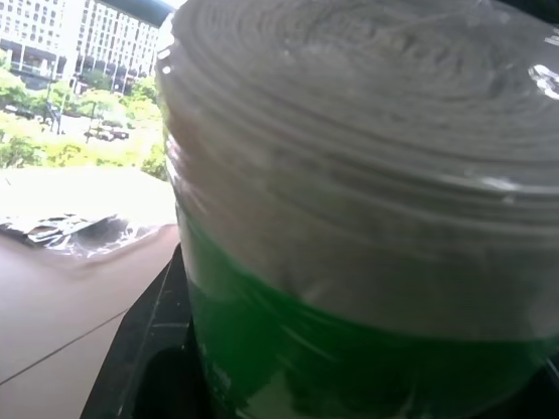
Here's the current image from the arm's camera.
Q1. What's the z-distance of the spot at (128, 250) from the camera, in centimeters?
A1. About 56.9 centimeters from the camera.

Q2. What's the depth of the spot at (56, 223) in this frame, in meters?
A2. Estimated at 0.550 meters.

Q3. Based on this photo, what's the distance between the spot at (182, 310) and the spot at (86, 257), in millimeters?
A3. I get 508 millimeters.

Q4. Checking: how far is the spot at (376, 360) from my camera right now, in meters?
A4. Depth: 0.052 meters.

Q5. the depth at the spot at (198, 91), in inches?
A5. Maybe 2.0 inches.

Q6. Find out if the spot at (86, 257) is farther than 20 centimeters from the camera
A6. yes

